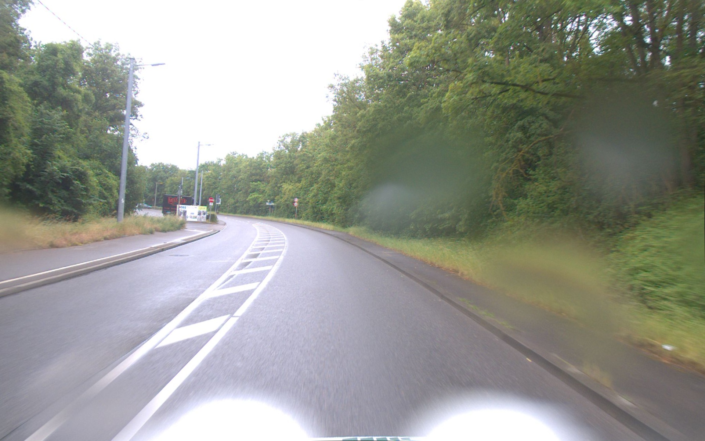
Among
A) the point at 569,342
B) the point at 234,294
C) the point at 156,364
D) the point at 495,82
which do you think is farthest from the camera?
the point at 495,82

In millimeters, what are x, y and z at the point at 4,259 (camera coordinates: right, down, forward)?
(-9283, 1066, 15571)

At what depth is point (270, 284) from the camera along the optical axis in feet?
44.0

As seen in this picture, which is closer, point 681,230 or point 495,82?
point 681,230

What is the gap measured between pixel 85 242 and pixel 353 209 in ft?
109

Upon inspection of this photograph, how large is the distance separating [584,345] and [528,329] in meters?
1.07

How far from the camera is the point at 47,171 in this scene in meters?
27.0

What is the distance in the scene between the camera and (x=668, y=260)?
372 inches

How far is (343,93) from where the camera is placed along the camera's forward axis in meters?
47.3

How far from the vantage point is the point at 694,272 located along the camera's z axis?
28.5ft

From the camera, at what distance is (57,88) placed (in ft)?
119

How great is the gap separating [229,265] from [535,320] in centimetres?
1165

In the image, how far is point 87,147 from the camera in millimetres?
43195

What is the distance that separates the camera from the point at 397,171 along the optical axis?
130ft

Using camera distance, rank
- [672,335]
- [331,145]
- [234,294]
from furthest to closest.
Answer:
[331,145] > [234,294] > [672,335]

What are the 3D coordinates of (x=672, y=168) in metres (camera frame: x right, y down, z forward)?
(7.99, -1.18, 15.09)

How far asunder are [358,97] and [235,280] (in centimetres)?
3375

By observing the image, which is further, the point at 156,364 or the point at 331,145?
the point at 331,145

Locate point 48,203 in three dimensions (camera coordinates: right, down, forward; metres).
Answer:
(-14.58, -0.62, 27.91)

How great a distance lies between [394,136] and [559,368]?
32.2 m

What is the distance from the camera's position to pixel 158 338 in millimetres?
7439

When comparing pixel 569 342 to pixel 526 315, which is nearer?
pixel 569 342

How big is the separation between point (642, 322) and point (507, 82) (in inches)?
385
